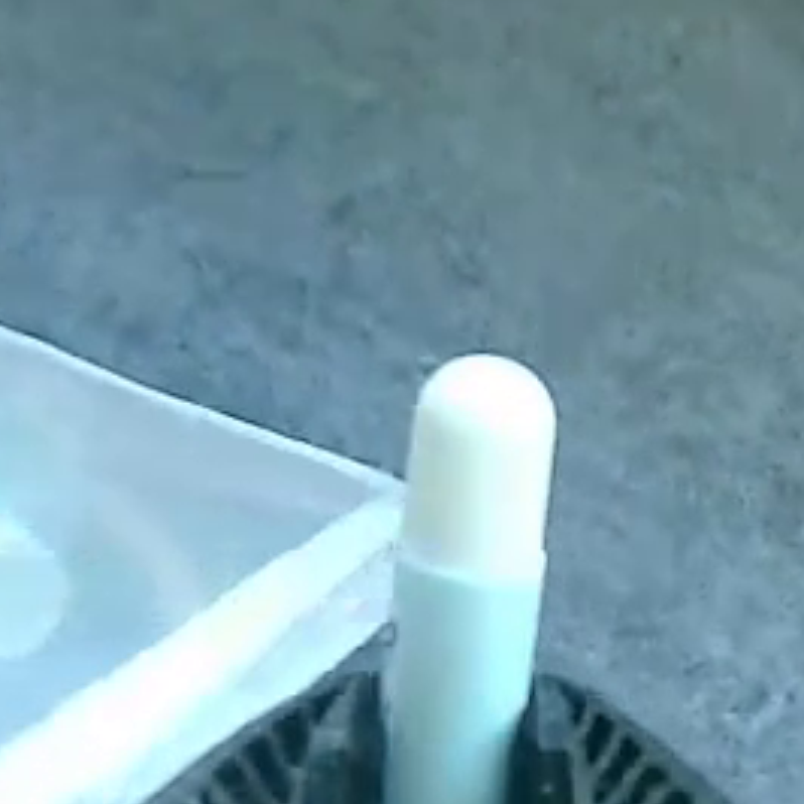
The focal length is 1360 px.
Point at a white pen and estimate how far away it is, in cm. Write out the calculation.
Location: (457, 606)
Edge pixels: (384, 762), (507, 776)
Span in the image = sqrt((507 - 384)**2 + (776 - 762)**2) = 124 px
Physical span ~ 1.1 cm
Distance from the camera = focal length * physical span / span in the image = 1360 * 1.1 / 124 = 12.1 cm
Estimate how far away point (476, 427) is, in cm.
11.5
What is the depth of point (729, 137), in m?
0.333
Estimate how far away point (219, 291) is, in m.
0.316
